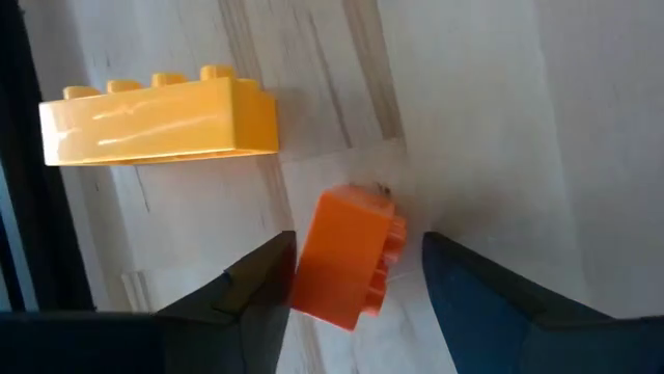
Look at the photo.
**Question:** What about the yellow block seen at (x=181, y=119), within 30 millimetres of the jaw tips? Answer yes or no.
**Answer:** No.

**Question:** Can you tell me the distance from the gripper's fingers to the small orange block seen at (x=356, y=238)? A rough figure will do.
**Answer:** That's about 2 centimetres.

